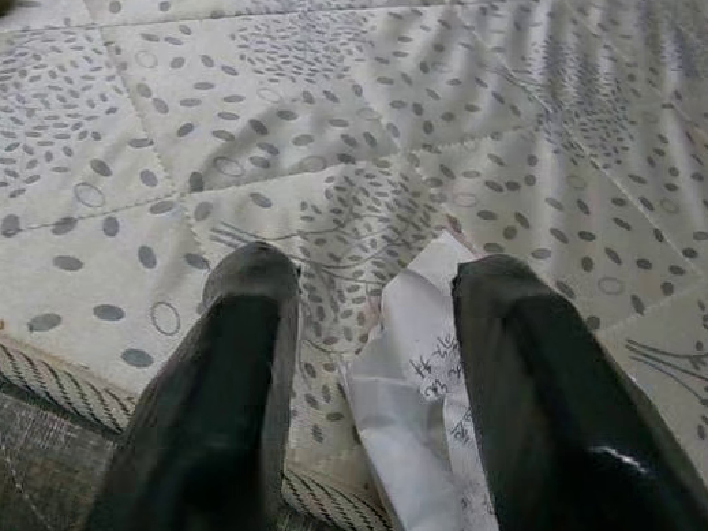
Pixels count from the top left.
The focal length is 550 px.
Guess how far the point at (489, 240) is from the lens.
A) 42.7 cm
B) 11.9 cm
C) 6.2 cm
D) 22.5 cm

D) 22.5 cm

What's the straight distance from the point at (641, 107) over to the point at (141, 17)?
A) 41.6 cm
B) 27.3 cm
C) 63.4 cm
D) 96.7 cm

B) 27.3 cm

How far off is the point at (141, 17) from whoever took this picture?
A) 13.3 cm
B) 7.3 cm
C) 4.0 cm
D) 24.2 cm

D) 24.2 cm

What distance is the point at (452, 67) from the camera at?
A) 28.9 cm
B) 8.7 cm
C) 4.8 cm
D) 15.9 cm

A) 28.9 cm

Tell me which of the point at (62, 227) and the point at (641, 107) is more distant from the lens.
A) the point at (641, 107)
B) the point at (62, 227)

A) the point at (641, 107)

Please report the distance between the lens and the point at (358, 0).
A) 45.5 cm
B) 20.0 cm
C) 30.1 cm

C) 30.1 cm

